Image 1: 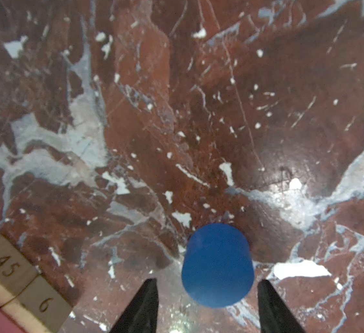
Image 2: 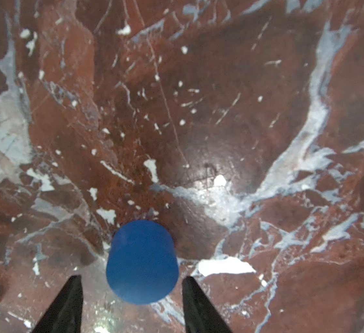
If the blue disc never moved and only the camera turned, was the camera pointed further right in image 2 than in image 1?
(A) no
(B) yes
B
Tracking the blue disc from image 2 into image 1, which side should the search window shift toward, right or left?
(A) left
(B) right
B
